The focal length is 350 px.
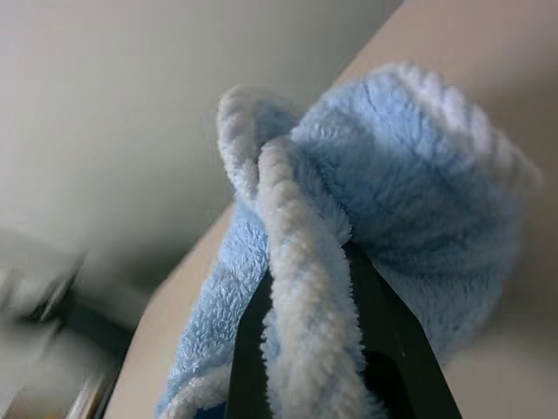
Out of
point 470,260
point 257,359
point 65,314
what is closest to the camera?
point 257,359

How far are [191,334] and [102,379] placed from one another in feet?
3.490

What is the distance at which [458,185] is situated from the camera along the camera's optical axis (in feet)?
0.232

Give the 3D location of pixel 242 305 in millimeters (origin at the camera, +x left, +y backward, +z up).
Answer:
(9, -95, -26)

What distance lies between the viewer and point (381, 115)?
74mm

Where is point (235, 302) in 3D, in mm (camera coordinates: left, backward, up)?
(11, -97, -26)

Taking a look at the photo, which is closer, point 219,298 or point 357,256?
point 357,256

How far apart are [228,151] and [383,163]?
0.117 ft

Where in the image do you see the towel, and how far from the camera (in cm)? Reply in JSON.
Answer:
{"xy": [392, 218], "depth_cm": 7.9}

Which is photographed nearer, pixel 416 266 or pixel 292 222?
pixel 292 222

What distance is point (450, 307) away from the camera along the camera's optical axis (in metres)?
0.089

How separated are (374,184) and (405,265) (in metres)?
0.025

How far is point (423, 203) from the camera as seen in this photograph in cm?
7.6

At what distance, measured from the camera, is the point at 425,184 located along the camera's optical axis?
73 mm

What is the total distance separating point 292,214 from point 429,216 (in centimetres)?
3.5

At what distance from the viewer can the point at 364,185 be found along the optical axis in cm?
7.6

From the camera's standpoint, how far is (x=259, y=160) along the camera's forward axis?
0.077 m

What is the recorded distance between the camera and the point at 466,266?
8.6 cm
